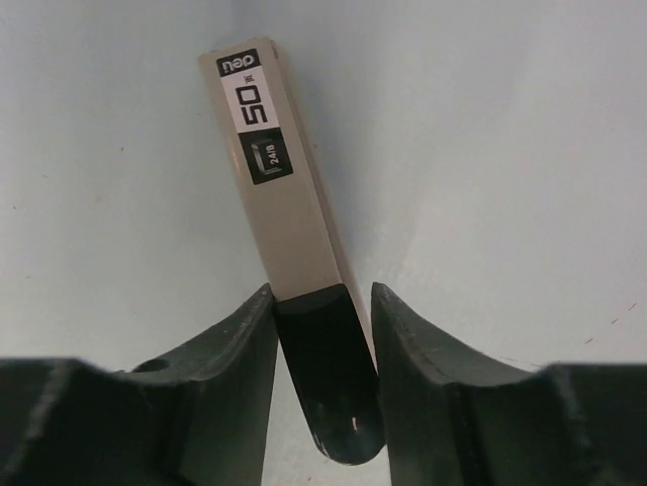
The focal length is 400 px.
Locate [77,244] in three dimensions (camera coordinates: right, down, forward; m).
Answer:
(-0.108, 0.000, 0.168)

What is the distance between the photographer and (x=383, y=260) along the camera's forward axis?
0.180 m

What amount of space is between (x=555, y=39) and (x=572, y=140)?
0.042m

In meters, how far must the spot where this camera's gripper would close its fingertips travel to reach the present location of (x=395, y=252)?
0.045

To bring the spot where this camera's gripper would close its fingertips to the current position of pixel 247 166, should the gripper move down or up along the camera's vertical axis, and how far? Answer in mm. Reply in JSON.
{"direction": "up", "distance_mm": 41}

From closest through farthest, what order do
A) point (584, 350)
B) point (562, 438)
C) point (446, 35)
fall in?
point (562, 438) < point (446, 35) < point (584, 350)

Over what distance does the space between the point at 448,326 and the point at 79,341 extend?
0.570ft

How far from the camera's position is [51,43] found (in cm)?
14.6

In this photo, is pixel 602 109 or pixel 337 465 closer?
pixel 602 109

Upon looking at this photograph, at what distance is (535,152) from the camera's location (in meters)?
0.170

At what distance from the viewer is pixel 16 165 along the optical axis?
0.157 m

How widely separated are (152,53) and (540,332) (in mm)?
214

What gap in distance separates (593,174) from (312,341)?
0.482ft

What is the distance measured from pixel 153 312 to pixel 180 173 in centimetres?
6.5

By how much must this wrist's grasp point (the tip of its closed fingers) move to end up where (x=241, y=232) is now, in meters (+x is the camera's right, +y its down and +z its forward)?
(-0.036, -0.023, 0.022)

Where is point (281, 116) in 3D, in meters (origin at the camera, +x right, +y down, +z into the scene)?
(-0.014, -0.040, 0.122)

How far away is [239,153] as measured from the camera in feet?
0.401

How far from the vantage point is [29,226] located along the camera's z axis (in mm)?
164

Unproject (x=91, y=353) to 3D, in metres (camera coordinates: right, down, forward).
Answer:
(-0.111, 0.050, 0.183)

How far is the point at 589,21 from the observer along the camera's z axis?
157 millimetres

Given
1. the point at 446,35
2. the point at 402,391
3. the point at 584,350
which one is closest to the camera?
the point at 402,391

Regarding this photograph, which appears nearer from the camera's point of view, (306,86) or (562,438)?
(562,438)

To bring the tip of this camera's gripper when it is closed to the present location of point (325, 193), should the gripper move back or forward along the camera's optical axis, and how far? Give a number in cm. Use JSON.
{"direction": "forward", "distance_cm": 1.9}

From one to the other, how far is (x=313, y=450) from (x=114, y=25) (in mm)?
212

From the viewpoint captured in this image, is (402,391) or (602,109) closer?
(402,391)

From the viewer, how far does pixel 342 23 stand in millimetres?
151

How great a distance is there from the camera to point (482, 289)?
18.7 centimetres
